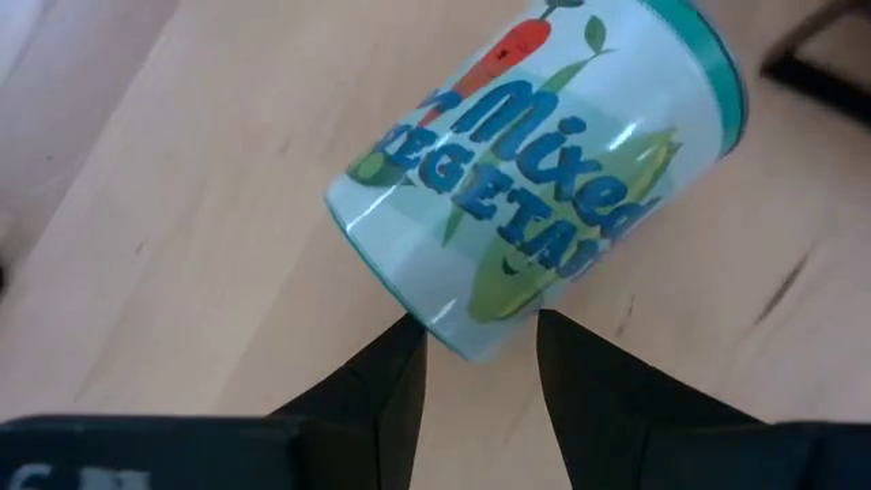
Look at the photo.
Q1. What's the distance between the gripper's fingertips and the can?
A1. 5.6 centimetres

